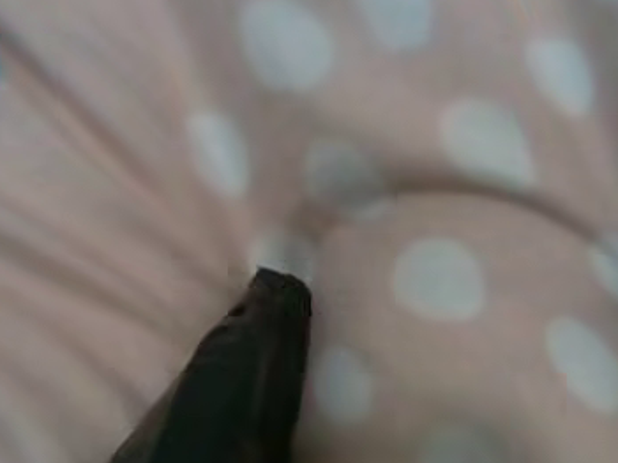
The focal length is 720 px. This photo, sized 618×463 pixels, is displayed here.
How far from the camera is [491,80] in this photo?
9.2cm

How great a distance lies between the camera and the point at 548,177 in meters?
0.092

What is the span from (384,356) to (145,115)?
46mm

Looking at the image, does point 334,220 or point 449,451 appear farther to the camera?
point 334,220

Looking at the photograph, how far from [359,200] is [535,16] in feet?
0.112

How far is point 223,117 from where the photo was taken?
101mm

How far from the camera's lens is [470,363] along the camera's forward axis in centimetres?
8.4

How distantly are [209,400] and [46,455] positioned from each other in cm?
3.3

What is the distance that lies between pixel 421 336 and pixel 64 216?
5.0cm

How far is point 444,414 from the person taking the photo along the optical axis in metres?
0.082

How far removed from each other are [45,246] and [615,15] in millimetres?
82

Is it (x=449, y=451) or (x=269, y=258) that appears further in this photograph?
(x=269, y=258)

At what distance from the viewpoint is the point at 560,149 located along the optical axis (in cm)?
9.1

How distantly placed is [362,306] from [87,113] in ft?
0.146

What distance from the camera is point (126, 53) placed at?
0.099 meters

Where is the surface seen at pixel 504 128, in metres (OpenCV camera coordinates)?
(0.026, -0.014, 0.093)

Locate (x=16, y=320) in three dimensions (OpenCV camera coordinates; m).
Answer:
(-0.038, 0.012, 0.099)

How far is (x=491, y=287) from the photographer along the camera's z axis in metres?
0.089

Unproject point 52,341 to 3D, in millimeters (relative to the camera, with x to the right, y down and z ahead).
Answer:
(-34, 15, 100)

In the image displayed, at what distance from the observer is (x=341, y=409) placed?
0.088m
